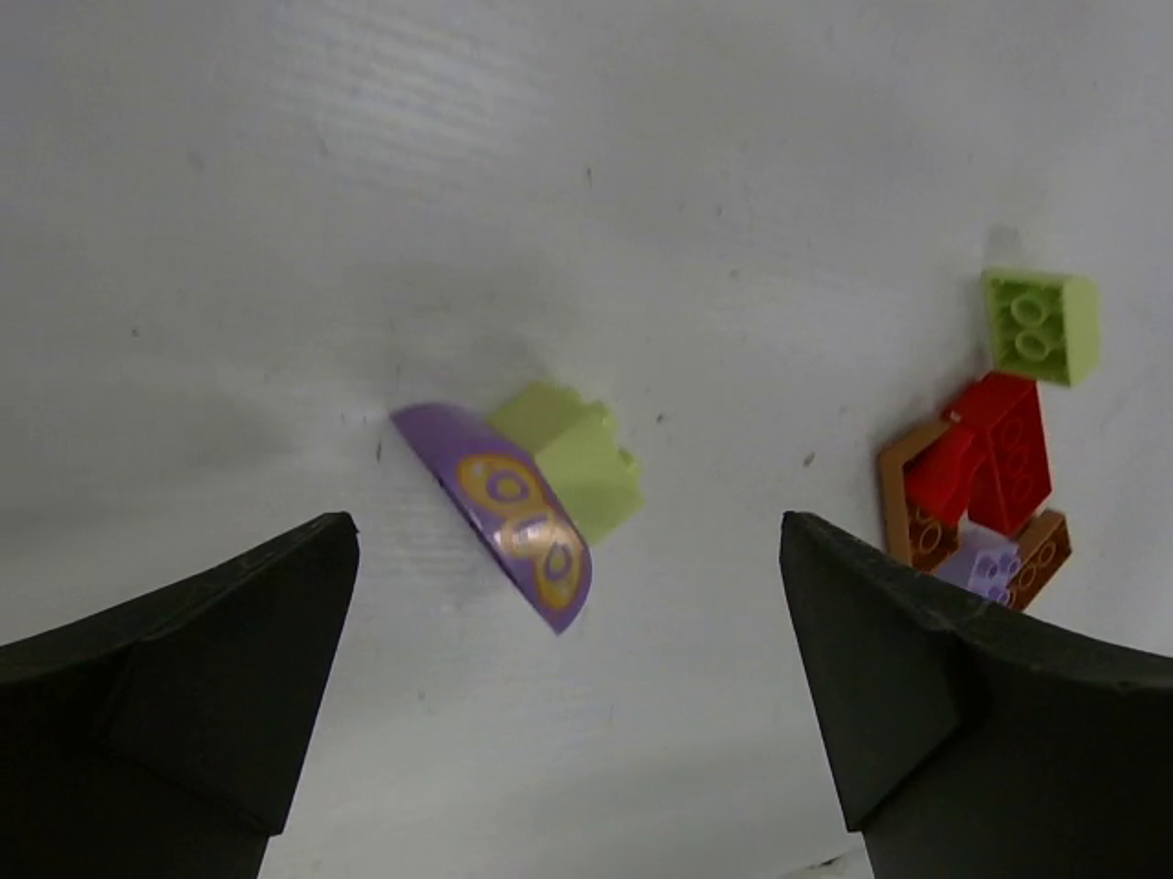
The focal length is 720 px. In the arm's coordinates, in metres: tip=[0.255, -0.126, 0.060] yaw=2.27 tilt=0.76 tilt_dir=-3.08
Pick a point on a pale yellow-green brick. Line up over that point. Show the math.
Pale yellow-green brick: at (576, 458)
Spot straight below the gripper: (526, 500)
Gap right in the image ≈ 0.014 m
Gap up in the image ≈ 0.007 m
Image right, in the arm's axes = (cos(yaw), sin(yaw)) = (cos(2.27), sin(2.27)) = (-0.644, 0.765)
Image up, in the arm's axes = (-sin(yaw), cos(yaw)) = (-0.765, -0.644)
Move = gap right · image right + gap up · image up = 0.014 · (-0.644, 0.765) + 0.007 · (-0.765, -0.644) = (-0.014, 0.006) m
Goal = tip + move = (0.255, -0.126) + (-0.014, 0.006) = (0.241, -0.120) m
Length of the move = √((-0.014)² + 0.006²) = 0.015 m
Lined up before the move (within 0.02 m)? 0.015 < 0.02, so yes
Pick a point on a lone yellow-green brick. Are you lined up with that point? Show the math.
Lone yellow-green brick: at (1038, 326)
Spot straight below the gripper: (526, 500)
Gap right in the image ≈ 0.220 m
Gap up in the image ≈ 0.022 m
Image right, in the arm's axes = (cos(yaw), sin(yaw)) = (cos(2.27), sin(2.27)) = (-0.644, 0.765)
Image up, in the arm's axes = (-sin(yaw), cos(yaw)) = (-0.765, -0.644)
Move = gap right · image right + gap up · image up = 0.220 · (-0.644, 0.765) + 0.022 · (-0.765, -0.644) = (-0.159, 0.154) m
Goal = tip + move = (0.255, -0.126) + (-0.159, 0.154) = (0.096, 0.028) m
Length of the move = √((-0.159)² + 0.154²) = 0.221 m
Lined up (within 0.02 m)? 0.221 ≥ 0.02, so no
